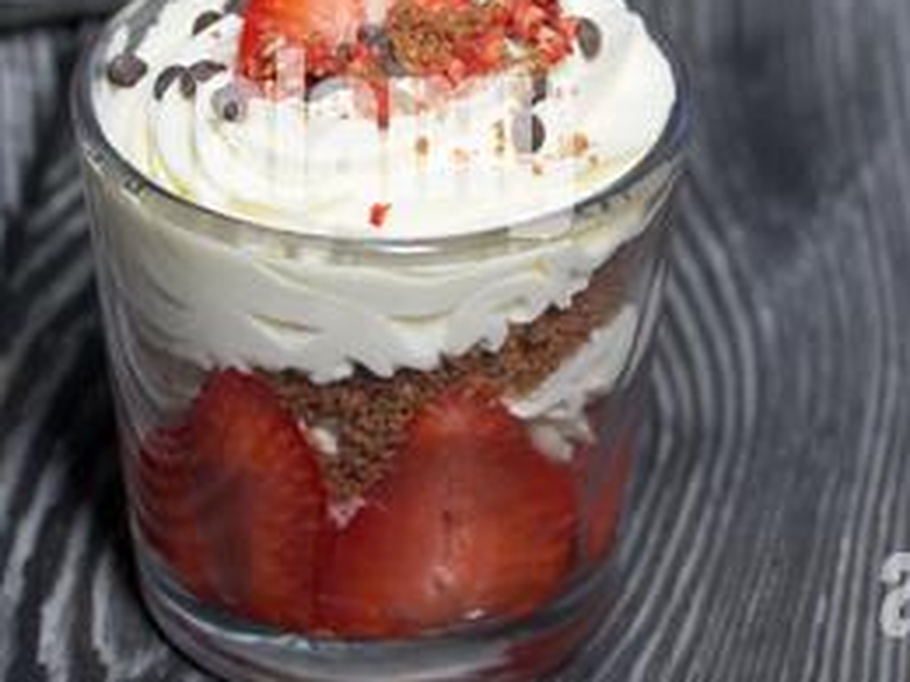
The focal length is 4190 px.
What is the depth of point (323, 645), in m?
0.60
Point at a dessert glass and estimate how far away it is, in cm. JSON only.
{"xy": [243, 260], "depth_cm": 56.4}
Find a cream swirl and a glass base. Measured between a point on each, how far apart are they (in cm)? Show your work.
Cream swirl: at (330, 190), depth ≈ 56.8 cm
Glass base: at (379, 662), depth ≈ 59.9 cm
Offset in the image plane ≈ 6.8 cm
Depth offset = 59.9 − 56.8 = 3.1 cm
Straight-line distance = √(offset in the image plane² + depth offset²) = √(6.8² + 3.1²) = 7.5 cm
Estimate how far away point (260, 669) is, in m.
0.61
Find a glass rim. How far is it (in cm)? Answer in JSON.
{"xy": [351, 243], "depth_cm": 55.8}
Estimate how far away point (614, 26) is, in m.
0.60
